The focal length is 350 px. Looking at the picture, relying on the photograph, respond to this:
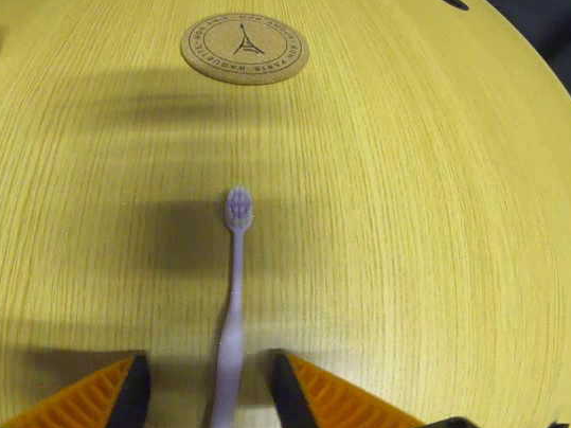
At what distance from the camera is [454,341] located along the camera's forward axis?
0.564 feet

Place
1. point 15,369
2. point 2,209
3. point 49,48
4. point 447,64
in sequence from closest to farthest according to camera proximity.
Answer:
1. point 15,369
2. point 2,209
3. point 49,48
4. point 447,64

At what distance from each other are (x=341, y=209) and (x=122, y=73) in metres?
0.176

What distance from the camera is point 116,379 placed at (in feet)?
0.350

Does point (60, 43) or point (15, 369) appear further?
point (60, 43)

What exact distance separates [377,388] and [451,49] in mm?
343

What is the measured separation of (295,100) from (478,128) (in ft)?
0.520

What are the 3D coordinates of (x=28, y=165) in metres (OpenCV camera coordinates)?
(-0.150, -0.034, 0.158)

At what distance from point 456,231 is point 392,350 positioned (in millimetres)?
91

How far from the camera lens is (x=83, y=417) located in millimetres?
77

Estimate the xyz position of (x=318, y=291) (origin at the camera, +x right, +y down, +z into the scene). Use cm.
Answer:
(1.8, 4.4, 16.7)

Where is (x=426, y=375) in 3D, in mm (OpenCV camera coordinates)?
(86, 99, 161)

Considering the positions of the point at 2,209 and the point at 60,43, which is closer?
the point at 2,209

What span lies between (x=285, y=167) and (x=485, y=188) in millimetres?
152

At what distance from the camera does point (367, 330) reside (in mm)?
164

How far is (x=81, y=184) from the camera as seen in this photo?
0.527 feet

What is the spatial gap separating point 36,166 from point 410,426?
0.759ft

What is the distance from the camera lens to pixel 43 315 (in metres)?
0.130

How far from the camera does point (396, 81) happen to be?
0.240m

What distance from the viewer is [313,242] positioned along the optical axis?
0.577 ft

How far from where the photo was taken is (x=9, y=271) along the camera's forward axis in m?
0.133

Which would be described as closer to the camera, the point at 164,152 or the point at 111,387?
the point at 111,387

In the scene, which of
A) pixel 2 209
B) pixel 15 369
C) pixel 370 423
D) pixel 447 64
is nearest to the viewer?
pixel 370 423
